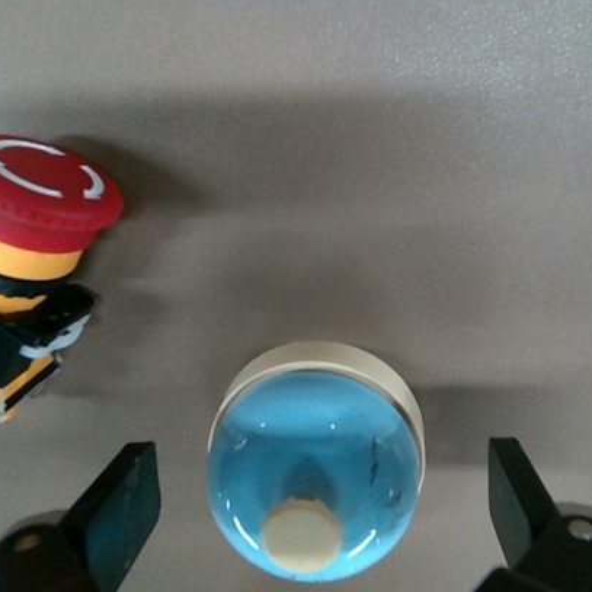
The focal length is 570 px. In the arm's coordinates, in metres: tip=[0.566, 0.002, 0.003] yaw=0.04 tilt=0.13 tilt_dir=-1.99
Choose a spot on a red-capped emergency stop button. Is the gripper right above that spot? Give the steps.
Red-capped emergency stop button: pixel (8, 265)
Where the gripper would land: (322, 449)
Offset right in the picture: about -0.071 m
Offset up in the picture: about 0.062 m
Picture right, in the arm's axes = (cos(yaw), sin(yaw)) = (cos(0.04), sin(0.04)) = (0.999, 0.040)
Picture up, in the arm's axes = (-sin(yaw), cos(yaw)) = (-0.040, 0.999)
Move = offset right * picture right + offset up * picture up = -0.071 * (0.999, 0.040) + 0.062 * (-0.040, 0.999) = (-0.073, 0.059) m
New position = tip + move = (0.566, 0.002) + (-0.073, 0.059) = (0.493, 0.061) m
Distance to move = sqrt((-0.073)^2 + 0.059^2) = 0.094 m
Lined up (within 0.02 m)? 0.094 >= 0.02, so no
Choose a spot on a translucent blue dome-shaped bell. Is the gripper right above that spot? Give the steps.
Translucent blue dome-shaped bell: pixel (313, 472)
Where the gripper would land: (322, 449)
Offset right in the picture: about 0.001 m
Offset up in the picture: about 0.010 m (measured parallel to the ground, though from here the point appears below the landing spot)
Picture right, in the arm's axes = (cos(yaw), sin(yaw)) = (cos(0.04), sin(0.04)) = (0.999, 0.040)
Picture up, in the arm's axes = (-sin(yaw), cos(yaw)) = (-0.040, 0.999)
Move = offset right * picture right + offset up * picture up = 0.001 * (0.999, 0.040) + 0.010 * (-0.040, 0.999) = (0.001, 0.010) m
New position = tip + move = (0.566, 0.002) + (0.001, 0.010) = (0.567, 0.012) m
Distance to move = sqrt(0.001^2 + 0.010^2) = 0.010 m
Lined up (within 0.02 m)? 0.010 < 0.02, so yes
